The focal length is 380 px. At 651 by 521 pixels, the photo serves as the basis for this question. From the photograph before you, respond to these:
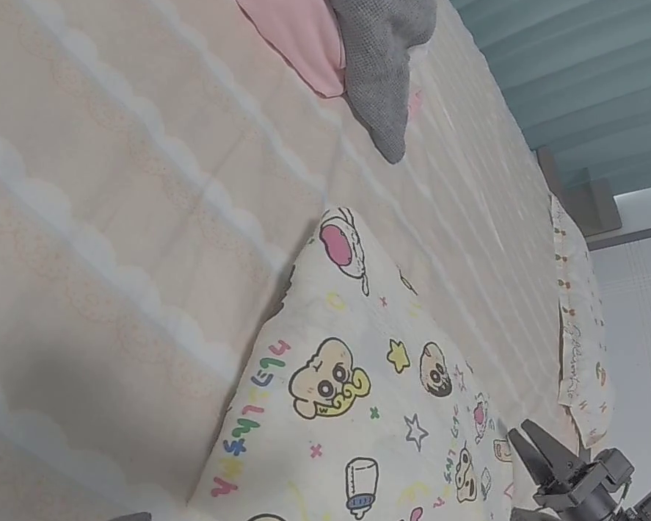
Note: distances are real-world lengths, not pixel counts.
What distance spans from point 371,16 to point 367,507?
0.344m

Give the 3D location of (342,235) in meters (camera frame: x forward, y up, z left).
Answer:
(0.239, 0.016, -0.010)

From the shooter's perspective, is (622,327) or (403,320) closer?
(403,320)

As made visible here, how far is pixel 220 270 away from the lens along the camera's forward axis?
205 millimetres

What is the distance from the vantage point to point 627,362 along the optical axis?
1051mm

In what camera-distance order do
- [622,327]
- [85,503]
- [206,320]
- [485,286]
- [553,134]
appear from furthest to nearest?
[553,134]
[622,327]
[485,286]
[206,320]
[85,503]

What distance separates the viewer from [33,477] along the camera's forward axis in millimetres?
107

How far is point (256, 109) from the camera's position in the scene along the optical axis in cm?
26.4

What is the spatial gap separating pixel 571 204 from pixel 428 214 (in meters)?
1.598

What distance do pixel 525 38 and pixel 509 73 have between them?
0.509 feet

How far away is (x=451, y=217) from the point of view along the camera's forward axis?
18.63 inches

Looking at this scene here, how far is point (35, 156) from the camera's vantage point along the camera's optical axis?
14.6cm

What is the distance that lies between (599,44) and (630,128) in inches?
16.86

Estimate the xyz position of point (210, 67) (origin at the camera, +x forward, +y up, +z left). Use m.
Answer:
(0.243, 0.131, 0.076)

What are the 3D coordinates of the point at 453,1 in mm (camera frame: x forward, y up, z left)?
(1249, 959, -453)

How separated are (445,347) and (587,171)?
6.045 ft

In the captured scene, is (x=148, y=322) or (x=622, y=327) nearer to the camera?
(x=148, y=322)

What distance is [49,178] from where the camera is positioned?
0.490 feet

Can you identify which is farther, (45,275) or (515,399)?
(515,399)

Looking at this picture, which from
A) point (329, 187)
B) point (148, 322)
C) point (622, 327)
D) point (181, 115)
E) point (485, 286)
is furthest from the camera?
point (622, 327)

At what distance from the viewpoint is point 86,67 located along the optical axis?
0.579 ft

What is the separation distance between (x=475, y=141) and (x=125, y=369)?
709mm

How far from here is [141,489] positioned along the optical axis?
13.5 centimetres
